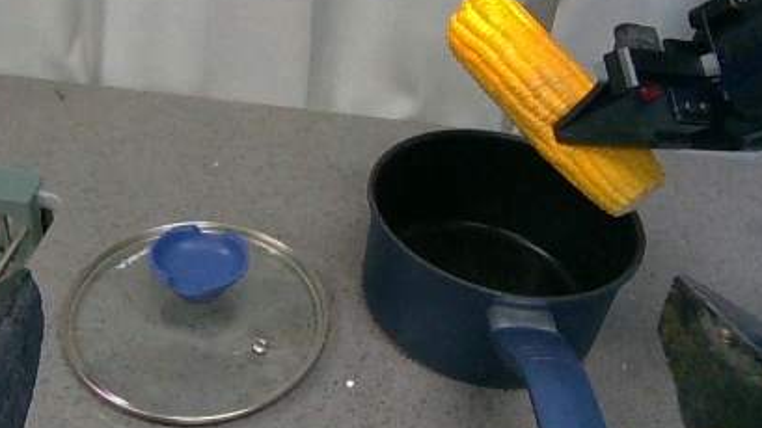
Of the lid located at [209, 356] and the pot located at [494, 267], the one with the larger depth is the pot.
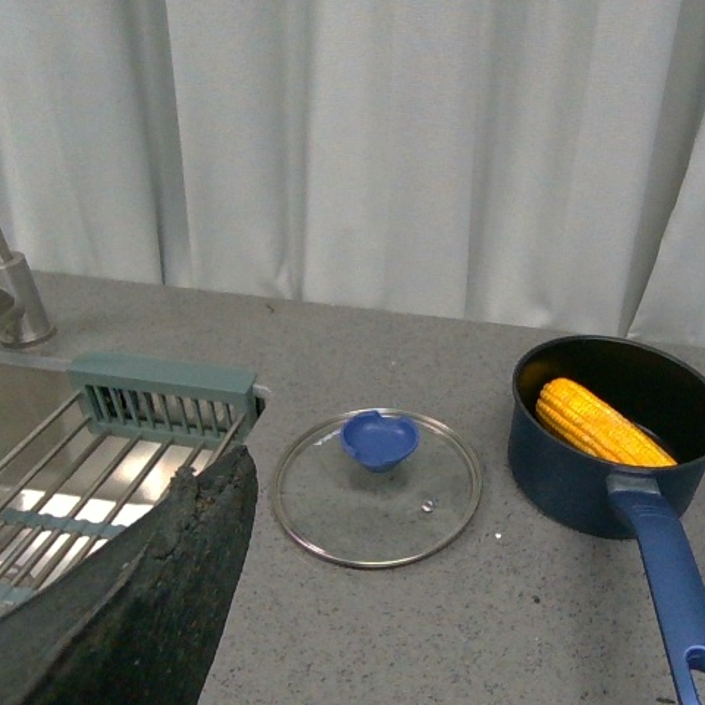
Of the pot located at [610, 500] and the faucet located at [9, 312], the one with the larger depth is the faucet.
